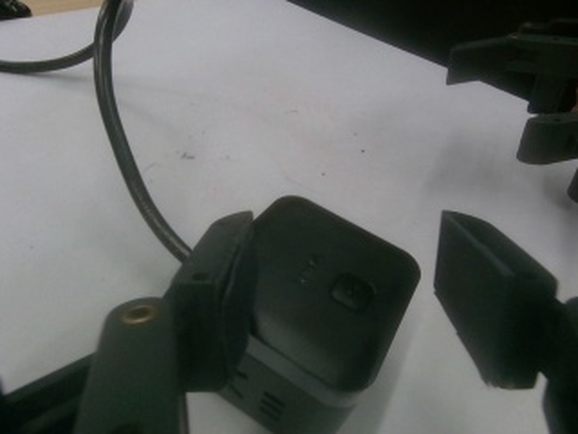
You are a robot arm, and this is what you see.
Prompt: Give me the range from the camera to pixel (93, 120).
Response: Roughly 10.1 inches.

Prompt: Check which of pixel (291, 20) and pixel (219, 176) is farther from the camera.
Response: Pixel (291, 20).

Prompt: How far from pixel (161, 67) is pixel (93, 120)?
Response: Roughly 3.5 inches.

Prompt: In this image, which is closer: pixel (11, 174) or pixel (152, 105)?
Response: Pixel (11, 174).

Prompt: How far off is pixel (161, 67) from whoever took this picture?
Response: Roughly 12.7 inches.

